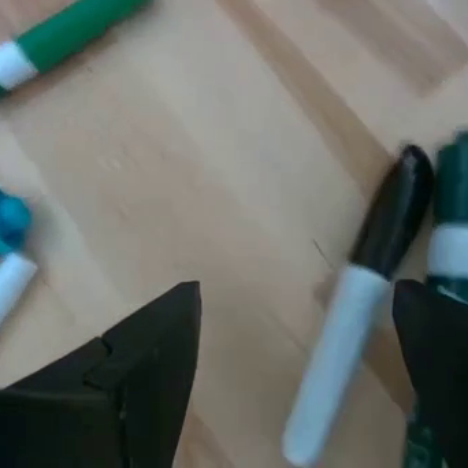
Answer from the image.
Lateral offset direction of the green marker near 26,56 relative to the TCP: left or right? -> left
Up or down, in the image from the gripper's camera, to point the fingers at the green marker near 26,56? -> up
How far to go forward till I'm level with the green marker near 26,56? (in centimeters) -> roughly 4.5cm
